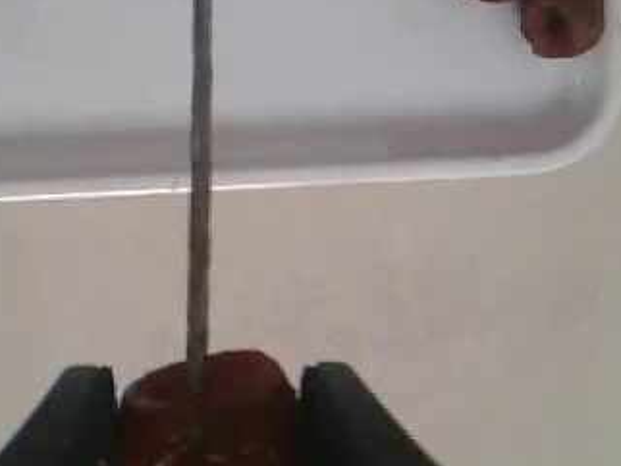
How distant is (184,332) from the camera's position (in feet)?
0.988

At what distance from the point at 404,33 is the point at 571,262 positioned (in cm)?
9.5

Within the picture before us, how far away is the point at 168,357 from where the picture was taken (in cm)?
30.2

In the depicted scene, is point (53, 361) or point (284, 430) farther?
point (53, 361)

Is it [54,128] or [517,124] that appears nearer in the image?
[54,128]

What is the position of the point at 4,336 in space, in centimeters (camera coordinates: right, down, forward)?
(-9.4, 3.2, 28.8)

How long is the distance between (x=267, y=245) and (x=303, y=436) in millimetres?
191

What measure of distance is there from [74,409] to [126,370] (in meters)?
0.202

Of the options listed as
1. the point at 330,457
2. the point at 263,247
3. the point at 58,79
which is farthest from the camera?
the point at 263,247

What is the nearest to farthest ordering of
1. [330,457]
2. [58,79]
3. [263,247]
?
[330,457] < [58,79] < [263,247]

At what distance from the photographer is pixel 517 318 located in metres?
0.327

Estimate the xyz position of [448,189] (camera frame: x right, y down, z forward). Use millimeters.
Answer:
(44, -14, 313)

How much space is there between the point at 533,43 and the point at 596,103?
0.031 m

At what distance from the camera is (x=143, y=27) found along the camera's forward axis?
0.281 m

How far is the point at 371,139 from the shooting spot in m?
0.303

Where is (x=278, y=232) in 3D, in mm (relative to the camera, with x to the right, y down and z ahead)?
(-10, 0, 302)

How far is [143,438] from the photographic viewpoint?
114mm

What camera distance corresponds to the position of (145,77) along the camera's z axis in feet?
0.931

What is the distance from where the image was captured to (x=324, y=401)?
0.106 meters

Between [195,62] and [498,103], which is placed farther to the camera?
[498,103]

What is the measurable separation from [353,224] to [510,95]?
6.5cm

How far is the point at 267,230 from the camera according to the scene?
301 mm

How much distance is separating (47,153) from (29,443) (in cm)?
19.9
